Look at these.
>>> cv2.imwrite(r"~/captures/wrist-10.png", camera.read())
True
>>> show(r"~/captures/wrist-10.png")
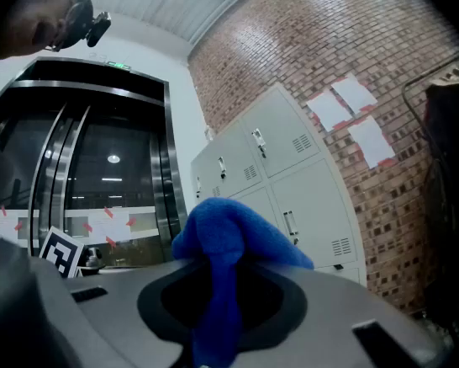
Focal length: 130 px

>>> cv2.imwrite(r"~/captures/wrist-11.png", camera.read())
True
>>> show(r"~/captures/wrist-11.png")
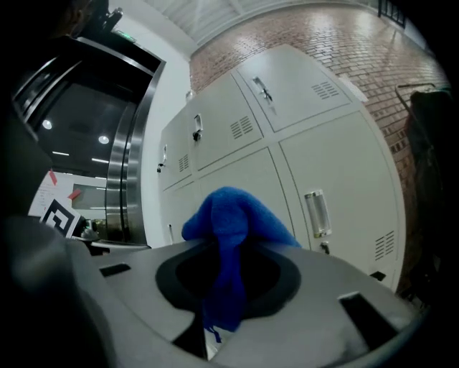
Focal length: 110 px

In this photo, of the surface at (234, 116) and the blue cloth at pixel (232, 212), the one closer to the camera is the blue cloth at pixel (232, 212).
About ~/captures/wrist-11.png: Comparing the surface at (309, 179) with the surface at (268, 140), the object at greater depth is the surface at (268, 140).
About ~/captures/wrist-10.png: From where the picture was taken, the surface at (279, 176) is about 22 inches away.
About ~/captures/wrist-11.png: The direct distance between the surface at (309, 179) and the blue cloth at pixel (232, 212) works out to 9 inches.
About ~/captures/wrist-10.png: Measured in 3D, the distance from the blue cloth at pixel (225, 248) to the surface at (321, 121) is 42 inches.
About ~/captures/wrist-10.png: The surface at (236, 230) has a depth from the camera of 4 inches.
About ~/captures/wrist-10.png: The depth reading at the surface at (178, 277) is 2 inches.
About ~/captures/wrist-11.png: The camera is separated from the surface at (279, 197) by 10 inches.
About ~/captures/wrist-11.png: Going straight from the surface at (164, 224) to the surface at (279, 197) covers 22 inches.
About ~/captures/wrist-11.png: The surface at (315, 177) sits 8 inches from the camera.
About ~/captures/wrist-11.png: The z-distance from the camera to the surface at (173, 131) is 21 inches.
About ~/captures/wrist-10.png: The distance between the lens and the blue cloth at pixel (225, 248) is 3 inches.
